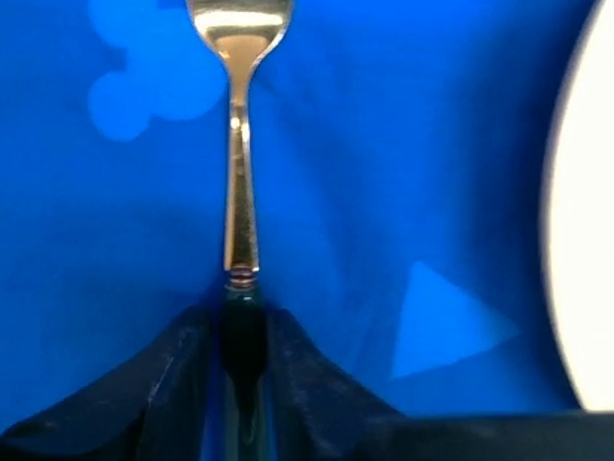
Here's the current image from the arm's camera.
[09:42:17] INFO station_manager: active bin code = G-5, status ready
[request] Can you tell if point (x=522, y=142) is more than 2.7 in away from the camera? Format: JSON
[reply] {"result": true}
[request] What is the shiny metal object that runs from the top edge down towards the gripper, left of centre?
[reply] It is a fork.
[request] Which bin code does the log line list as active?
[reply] The active bin code is G-5.
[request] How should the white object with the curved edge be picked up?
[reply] Gently, by its rim
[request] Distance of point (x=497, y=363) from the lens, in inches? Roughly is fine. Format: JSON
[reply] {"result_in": 6}
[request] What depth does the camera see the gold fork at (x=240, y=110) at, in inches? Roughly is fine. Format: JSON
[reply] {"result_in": 5}
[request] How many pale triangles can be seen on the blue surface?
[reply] One
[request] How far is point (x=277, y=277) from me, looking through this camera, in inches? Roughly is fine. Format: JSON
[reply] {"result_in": 6}
